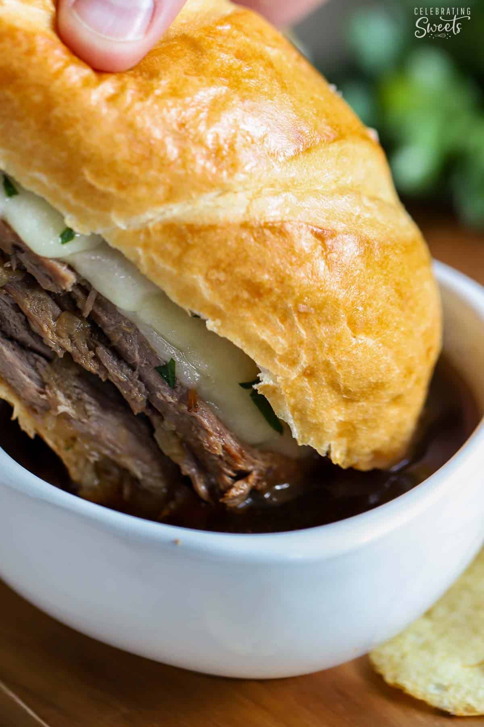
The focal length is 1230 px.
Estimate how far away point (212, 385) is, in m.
0.231
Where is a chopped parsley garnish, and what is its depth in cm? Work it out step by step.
Pixel: (263, 406)
Edge pixels: (246, 381), (281, 433)
Size in the image = √((281 - 246)² + (433 - 381)²) = 63 px
Actual size ≈ 1.2 cm
Depth = focal length × actual size / size in the image = 1230 × 1.2 / 63 = 23.4 cm
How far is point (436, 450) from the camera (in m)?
0.256
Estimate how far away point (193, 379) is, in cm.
22.9
